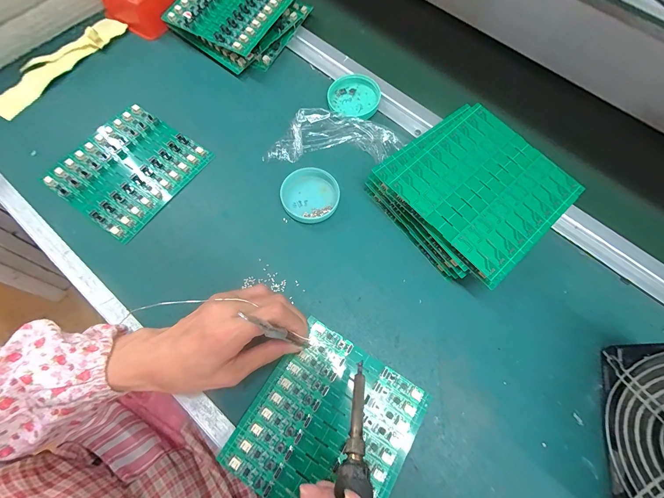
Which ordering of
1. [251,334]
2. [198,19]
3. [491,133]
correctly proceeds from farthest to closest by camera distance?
[198,19], [491,133], [251,334]

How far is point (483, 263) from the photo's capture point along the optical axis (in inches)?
10.19

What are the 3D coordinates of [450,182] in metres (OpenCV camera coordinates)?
(0.116, -0.065, 0.282)

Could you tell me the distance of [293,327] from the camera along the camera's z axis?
0.228m

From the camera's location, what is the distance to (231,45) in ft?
1.203

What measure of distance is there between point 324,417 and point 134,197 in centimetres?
30.4

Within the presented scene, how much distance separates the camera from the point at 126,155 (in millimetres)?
341

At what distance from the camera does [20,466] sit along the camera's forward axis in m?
0.223

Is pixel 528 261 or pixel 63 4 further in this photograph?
pixel 63 4

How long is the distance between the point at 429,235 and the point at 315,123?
0.199m

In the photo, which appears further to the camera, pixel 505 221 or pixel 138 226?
pixel 138 226

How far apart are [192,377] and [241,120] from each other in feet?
1.013

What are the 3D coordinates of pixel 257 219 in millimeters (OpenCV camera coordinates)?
(-83, -32, 320)

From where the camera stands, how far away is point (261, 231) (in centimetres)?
31.7

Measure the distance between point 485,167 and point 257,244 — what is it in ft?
0.810

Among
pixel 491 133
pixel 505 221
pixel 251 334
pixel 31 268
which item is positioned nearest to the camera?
pixel 251 334

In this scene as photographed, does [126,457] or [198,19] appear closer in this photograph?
[126,457]

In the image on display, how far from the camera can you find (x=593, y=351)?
28.4 cm

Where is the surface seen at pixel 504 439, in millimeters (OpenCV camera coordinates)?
(154, 170, 257)

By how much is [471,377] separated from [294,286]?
0.192 m

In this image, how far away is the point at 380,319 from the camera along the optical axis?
291 millimetres

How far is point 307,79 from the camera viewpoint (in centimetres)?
39.1

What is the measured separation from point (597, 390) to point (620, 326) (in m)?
0.071
